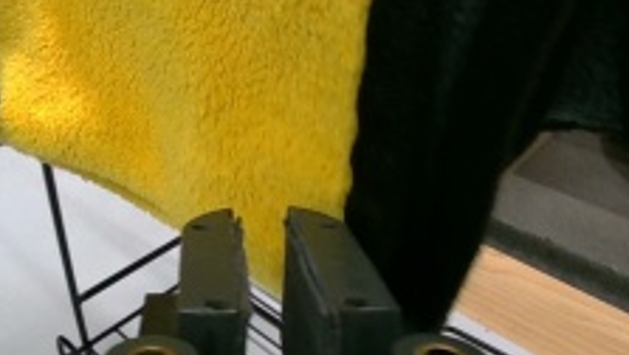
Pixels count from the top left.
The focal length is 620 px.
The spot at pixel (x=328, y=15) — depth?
11.3 centimeters
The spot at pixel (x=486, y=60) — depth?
11.0 centimeters
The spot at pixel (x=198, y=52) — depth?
13.6 centimeters
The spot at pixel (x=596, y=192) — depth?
162.8 centimeters
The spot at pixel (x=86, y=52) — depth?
16.1 centimeters
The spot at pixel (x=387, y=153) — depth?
10.0 centimeters
